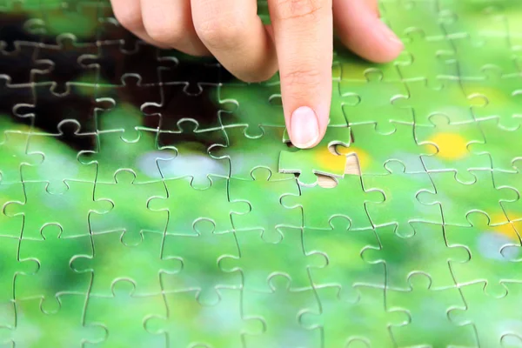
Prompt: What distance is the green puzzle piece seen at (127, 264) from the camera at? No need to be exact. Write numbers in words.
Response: two hundred twenty-eight millimetres

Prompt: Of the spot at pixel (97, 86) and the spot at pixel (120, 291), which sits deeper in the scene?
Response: the spot at pixel (97, 86)

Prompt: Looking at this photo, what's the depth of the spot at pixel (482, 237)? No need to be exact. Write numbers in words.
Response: two hundred thirty-five millimetres

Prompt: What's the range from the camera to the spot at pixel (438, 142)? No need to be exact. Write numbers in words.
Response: two hundred fifty-six millimetres

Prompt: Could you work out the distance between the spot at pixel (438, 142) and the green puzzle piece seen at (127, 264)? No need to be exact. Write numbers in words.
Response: eighty-eight millimetres

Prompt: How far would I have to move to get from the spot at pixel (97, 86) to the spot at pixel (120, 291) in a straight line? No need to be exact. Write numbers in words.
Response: seventy-two millimetres

